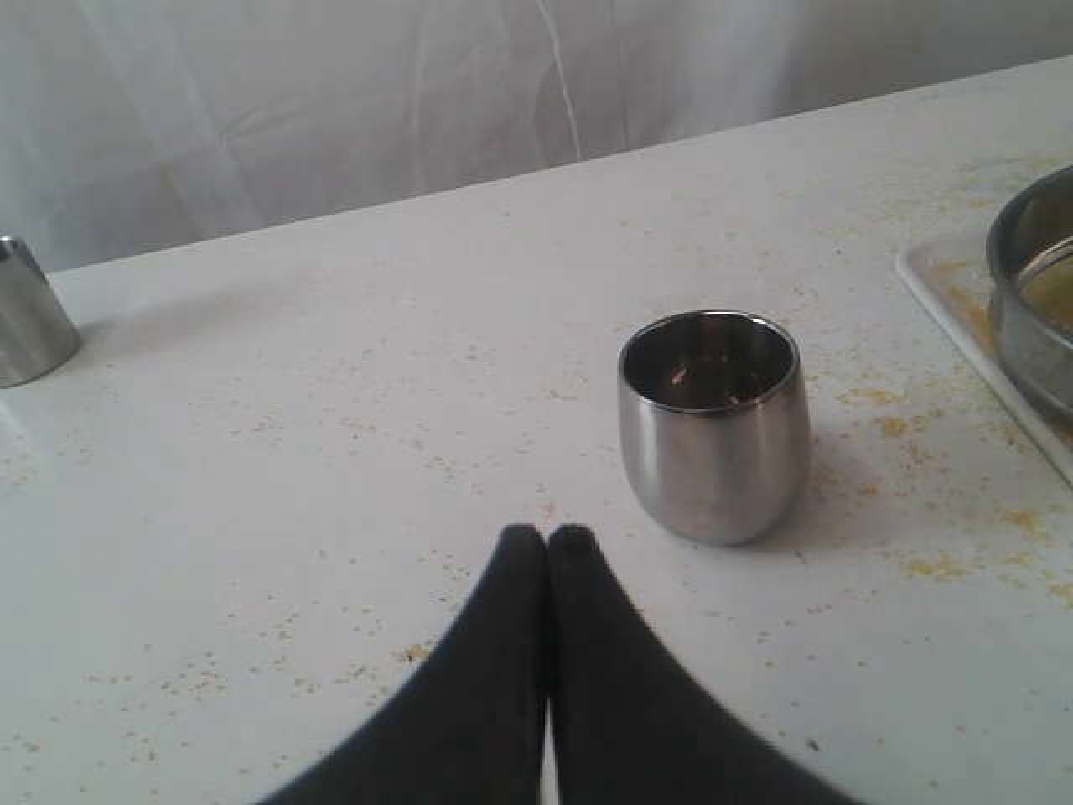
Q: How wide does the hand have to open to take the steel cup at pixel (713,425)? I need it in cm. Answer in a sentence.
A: It's about 7 cm across.
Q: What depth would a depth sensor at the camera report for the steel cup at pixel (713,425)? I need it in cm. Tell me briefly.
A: Maybe 28 cm.
